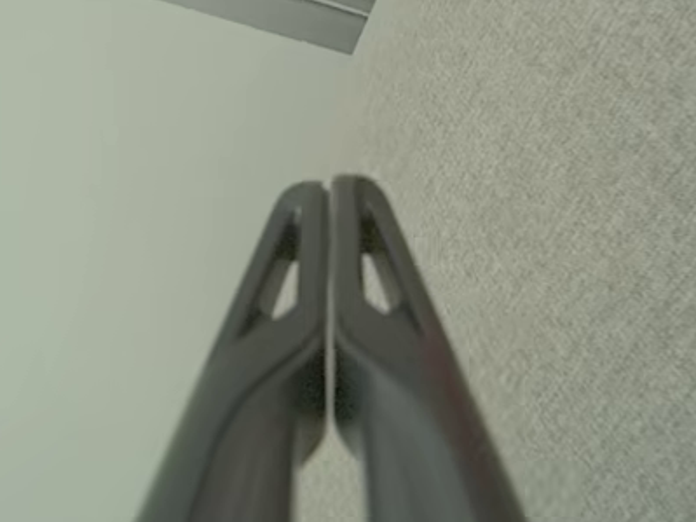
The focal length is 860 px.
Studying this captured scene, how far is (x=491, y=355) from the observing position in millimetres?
264

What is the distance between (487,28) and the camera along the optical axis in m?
0.303

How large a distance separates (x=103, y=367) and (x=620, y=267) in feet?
2.792

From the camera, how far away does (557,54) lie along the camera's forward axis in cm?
25.9

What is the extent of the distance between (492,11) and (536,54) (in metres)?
0.041

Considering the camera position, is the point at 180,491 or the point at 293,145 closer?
the point at 180,491

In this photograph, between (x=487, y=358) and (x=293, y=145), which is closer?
(x=487, y=358)

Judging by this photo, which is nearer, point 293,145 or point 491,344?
point 491,344

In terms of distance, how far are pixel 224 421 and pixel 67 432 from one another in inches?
41.00

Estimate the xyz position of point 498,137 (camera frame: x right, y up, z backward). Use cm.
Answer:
(4.9, 4.0, -28.1)

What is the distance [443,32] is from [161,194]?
0.562 meters

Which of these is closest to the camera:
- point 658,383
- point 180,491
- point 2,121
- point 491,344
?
point 180,491

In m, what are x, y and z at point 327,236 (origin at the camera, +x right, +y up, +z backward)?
(-0.002, 0.003, -0.094)

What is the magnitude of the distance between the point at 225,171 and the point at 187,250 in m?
0.106

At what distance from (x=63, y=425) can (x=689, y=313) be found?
3.123 ft

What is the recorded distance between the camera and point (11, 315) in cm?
91.6

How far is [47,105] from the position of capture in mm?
767

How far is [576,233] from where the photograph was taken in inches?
9.28

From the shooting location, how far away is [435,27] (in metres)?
0.348

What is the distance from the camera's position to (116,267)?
2.960ft

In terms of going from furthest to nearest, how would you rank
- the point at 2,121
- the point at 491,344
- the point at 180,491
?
1. the point at 2,121
2. the point at 491,344
3. the point at 180,491

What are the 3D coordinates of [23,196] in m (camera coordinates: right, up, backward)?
(-0.315, 0.062, -0.824)

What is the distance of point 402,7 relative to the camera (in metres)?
0.396
